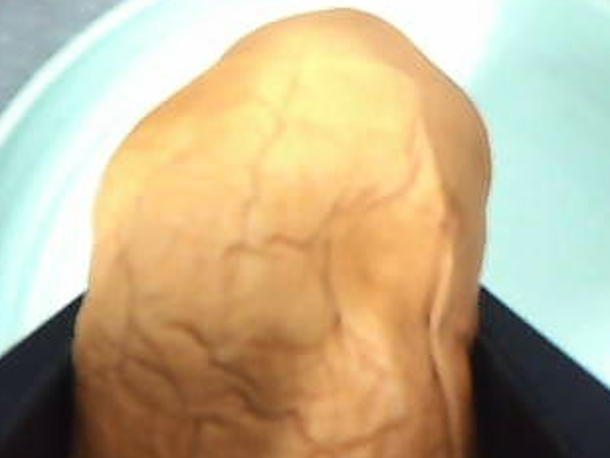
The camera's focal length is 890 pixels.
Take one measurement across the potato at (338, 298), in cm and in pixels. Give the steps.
Physical size ≈ 4.1 cm
Endpoints: (90, 287), (476, 305)
Size in pixels = sqrt((476 - 90)^2 + (305 - 287)^2) = 386 px
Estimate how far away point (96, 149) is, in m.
0.23
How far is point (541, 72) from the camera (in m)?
0.21
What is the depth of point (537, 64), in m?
0.21
